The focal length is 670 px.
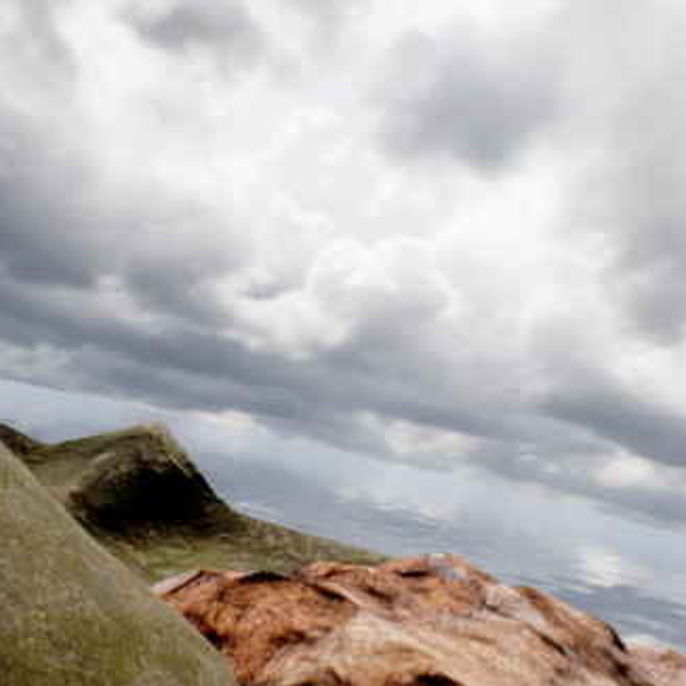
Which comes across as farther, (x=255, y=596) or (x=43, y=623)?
(x=255, y=596)

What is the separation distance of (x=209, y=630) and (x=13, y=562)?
6898 mm

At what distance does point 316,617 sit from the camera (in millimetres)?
14669

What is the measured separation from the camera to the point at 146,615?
36.2 feet

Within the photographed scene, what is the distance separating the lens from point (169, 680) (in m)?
9.75

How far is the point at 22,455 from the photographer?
3130 centimetres

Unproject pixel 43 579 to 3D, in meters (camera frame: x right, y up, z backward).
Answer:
(-4.20, -3.33, -8.77)

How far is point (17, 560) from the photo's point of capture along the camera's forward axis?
8.60m

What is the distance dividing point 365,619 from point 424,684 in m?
2.61

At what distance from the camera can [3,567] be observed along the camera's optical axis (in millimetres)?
8203

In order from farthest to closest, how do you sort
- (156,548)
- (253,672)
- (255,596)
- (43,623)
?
(156,548)
(255,596)
(253,672)
(43,623)

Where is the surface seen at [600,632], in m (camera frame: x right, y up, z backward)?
(10.25, -11.93, -28.74)

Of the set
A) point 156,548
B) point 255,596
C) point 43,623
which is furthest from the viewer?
point 156,548

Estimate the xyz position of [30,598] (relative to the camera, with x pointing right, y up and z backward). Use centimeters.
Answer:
(-410, -337, -819)

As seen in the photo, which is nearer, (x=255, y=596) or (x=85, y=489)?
(x=255, y=596)

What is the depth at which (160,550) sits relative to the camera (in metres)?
26.1

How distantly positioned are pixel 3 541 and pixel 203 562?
18566mm

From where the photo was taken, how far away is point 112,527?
25.8m

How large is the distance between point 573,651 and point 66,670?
2082 centimetres

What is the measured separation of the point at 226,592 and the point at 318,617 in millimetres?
2380

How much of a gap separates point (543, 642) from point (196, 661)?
12.6m

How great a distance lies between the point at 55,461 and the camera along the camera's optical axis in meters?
29.6
